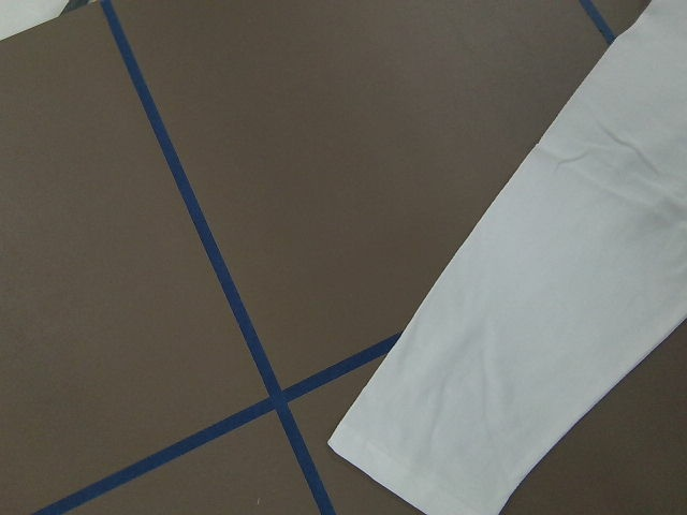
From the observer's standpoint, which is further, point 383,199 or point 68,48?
point 68,48

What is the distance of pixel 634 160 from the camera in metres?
0.424

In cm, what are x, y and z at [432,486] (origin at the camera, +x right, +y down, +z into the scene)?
(6.5, 16.7, 36.7)

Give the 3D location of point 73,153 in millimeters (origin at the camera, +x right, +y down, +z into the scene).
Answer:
(-231, -91, 426)

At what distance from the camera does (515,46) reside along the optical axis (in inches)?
17.66

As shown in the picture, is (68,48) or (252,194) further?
(68,48)

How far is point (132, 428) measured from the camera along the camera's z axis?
0.376 metres

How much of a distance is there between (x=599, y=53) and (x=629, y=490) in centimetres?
36.6

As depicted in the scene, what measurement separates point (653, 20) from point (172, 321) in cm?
50.0

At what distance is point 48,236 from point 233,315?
0.552 ft

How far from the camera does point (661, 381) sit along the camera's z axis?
38.4cm

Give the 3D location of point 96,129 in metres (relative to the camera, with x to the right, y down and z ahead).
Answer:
(-0.214, -0.113, 0.431)

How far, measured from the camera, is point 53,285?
40.1 cm

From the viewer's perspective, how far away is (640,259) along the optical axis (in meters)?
0.404

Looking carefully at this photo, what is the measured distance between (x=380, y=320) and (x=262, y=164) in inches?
6.46

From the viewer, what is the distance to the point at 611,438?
1.229ft

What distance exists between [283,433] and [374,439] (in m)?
0.068

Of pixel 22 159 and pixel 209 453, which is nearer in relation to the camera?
pixel 209 453

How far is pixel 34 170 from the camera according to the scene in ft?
1.386

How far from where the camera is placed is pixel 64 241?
408mm

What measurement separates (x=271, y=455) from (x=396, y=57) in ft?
1.149
